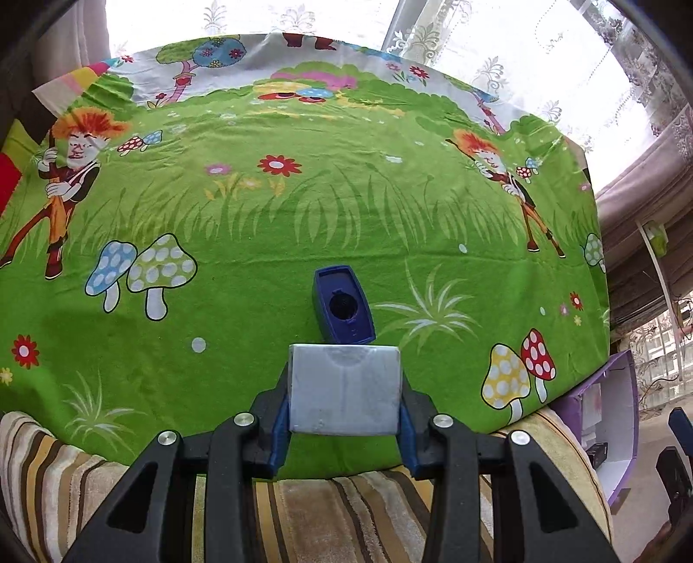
(1) how wide would u say the pale grey box near [342, 389] is
No need to be exact.
Solution: ~41 mm
(2) Looking at this photo, is the pale grey box near [342, 389] or the green cartoon cloth near [208, 173] farther from where the picture was taken?
Solution: the green cartoon cloth
